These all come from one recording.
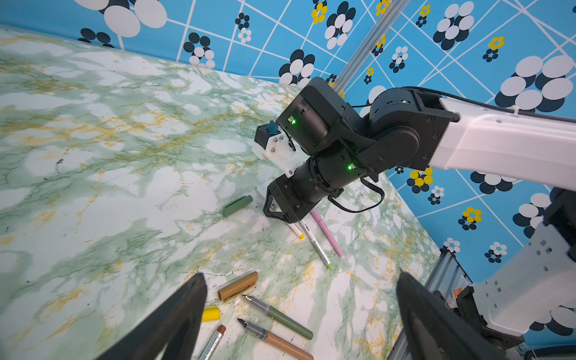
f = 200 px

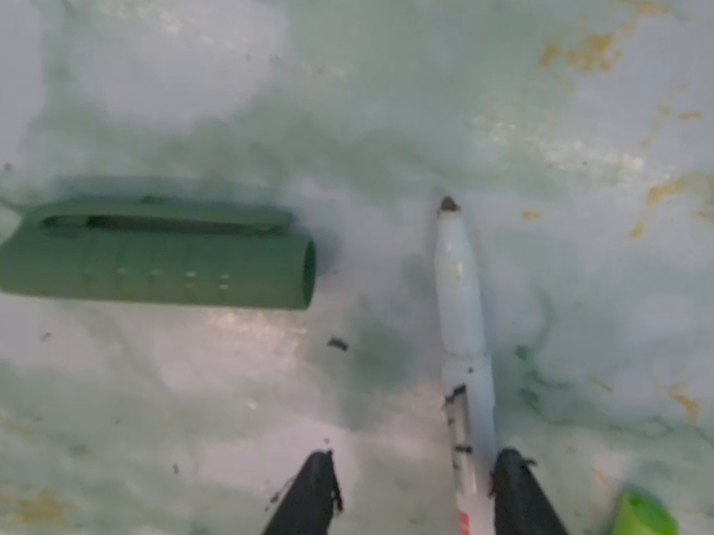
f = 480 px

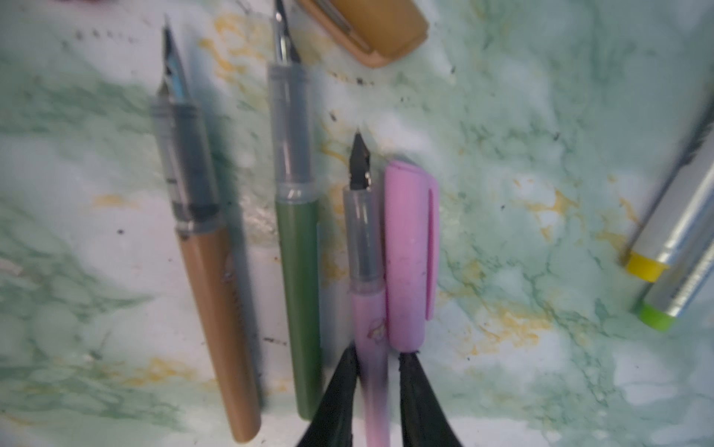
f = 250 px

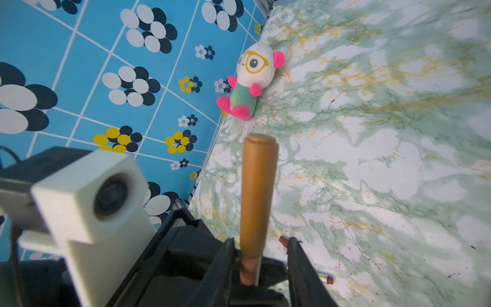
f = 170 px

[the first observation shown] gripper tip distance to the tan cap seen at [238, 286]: 23.0cm
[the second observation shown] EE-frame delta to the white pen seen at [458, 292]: right 1.0cm / up 3.2cm / forward 1.4cm
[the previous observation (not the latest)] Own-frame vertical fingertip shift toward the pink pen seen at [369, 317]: up
